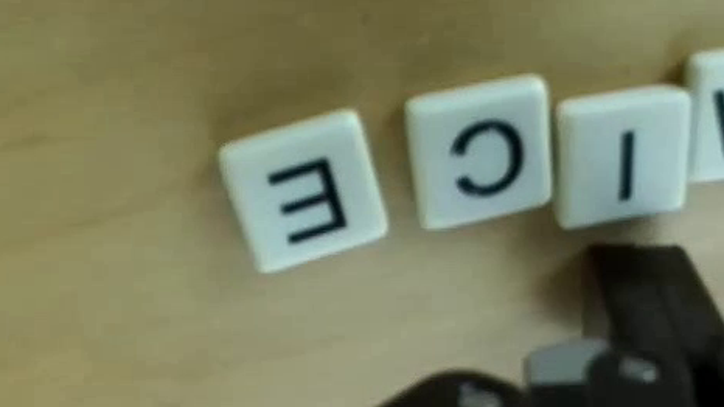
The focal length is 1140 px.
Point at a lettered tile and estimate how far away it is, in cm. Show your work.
Position in the image: (297, 168)
Edge pixels: (236, 211), (373, 171)
Size in the image = √((373 − 236)² + (211 − 171)²) = 143 px
True size ≈ 1.8 cm
Distance = focal length × true size / size in the image = 1140 × 1.8 / 143 = 14.3 cm
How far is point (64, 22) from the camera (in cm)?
13.1
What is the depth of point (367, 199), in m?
0.15
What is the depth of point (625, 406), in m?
0.12
